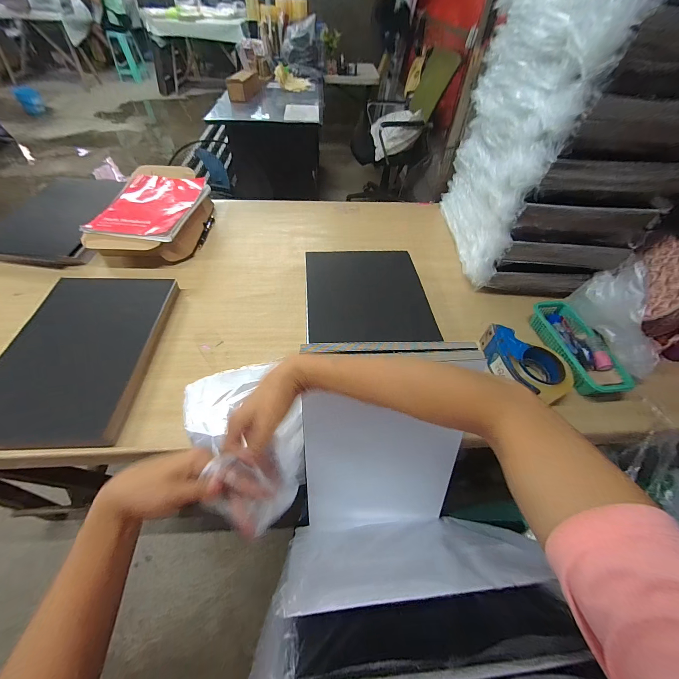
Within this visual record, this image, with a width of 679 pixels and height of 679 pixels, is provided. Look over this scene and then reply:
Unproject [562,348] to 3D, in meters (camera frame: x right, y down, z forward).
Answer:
(0.462, 0.018, 0.603)

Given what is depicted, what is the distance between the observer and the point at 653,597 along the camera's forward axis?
158 mm

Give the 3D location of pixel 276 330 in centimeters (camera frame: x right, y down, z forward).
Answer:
(-14.5, -2.1, 65.7)

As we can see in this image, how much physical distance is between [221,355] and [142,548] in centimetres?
106.9

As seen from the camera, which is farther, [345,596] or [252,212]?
[252,212]

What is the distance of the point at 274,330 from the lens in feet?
2.164

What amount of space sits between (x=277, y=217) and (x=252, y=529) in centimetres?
92.0

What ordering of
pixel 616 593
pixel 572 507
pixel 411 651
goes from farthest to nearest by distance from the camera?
pixel 411 651 > pixel 572 507 > pixel 616 593

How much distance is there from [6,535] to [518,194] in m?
2.212

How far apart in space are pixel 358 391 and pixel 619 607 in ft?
0.717

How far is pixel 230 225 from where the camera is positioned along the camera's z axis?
932 mm

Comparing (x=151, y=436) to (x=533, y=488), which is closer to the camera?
(x=533, y=488)

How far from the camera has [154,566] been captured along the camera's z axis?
1123 millimetres

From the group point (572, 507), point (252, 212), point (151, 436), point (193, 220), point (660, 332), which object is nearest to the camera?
point (572, 507)

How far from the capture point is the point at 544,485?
0.229 meters

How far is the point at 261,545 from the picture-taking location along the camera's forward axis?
1256 millimetres

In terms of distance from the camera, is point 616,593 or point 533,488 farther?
point 533,488

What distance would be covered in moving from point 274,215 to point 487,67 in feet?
2.281

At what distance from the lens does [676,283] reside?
24.28 inches

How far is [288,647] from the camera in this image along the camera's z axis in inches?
8.57

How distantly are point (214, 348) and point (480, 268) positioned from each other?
650 mm

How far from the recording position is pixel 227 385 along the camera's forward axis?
1.722 feet

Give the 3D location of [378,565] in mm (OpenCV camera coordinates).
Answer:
(40, 233, 300)
